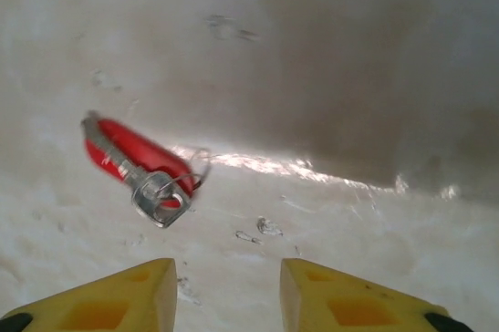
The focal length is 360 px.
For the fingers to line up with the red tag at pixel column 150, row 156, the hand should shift 2.9 centimeters to the left.
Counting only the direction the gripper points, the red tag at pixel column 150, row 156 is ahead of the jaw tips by 5.2 centimeters.
